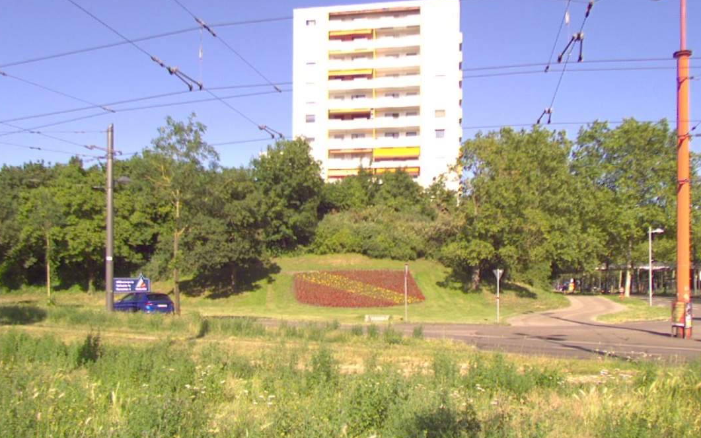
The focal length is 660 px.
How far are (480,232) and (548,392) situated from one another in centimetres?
3573

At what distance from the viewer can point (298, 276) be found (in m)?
50.2

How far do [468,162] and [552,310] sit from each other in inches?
464

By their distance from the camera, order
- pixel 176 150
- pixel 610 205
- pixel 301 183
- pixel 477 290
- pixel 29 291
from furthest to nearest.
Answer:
pixel 610 205, pixel 29 291, pixel 301 183, pixel 477 290, pixel 176 150

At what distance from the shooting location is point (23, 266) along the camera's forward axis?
59.1m

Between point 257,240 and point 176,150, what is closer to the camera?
point 176,150

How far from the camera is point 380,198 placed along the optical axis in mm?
64989

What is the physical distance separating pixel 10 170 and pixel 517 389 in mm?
64599

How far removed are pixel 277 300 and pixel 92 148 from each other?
2794 centimetres

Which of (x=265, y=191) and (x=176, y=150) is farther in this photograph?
(x=265, y=191)

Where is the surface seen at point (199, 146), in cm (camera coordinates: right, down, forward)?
(-585, -271, 2573)

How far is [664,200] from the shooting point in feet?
225

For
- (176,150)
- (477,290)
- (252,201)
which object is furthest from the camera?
(477,290)

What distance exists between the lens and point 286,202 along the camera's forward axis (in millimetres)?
52754

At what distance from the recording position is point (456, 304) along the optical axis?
4499 cm

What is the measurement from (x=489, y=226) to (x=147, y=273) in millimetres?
28328

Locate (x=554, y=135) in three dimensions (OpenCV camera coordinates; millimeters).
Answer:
(23173, -9110, 76781)

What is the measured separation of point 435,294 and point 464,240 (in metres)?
4.27

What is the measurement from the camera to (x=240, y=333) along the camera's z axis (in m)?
19.1

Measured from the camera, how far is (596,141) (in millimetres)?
75078

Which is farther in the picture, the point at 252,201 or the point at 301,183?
the point at 301,183

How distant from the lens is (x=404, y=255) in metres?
52.9

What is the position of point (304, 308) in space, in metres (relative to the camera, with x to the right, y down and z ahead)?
(-2.96, 5.65, 42.39)
